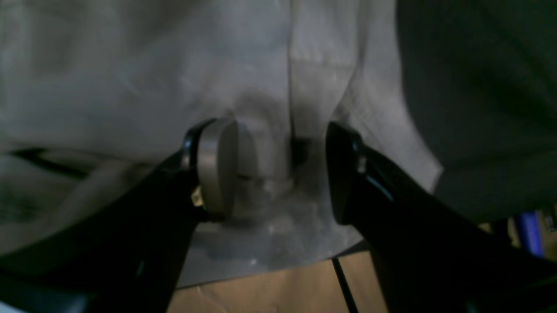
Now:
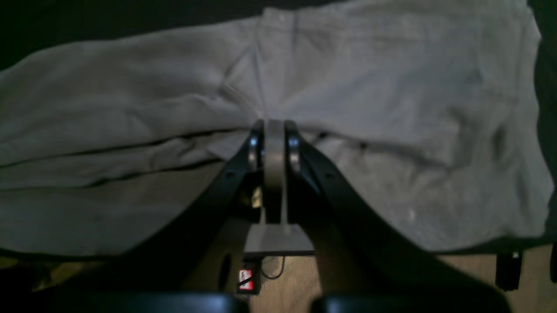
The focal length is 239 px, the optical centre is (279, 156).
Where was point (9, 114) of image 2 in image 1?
out of view
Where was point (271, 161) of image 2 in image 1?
moved
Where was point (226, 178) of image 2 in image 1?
on the gripper
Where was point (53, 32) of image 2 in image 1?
out of view
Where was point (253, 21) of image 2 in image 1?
out of view
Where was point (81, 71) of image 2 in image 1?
out of view
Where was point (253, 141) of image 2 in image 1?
on the gripper
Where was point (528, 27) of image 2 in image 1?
out of view
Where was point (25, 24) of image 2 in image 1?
out of view
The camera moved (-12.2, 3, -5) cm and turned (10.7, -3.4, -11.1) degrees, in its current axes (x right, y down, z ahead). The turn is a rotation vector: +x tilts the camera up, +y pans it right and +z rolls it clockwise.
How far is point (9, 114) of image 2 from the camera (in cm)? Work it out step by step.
Same point in image 1: out of view, so can't triangulate
Depth by eye ≈ 22.3 cm
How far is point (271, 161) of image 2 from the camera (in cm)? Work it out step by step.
Same point in image 1: it moved, so can't triangulate
Depth by eye ≈ 9.0 cm
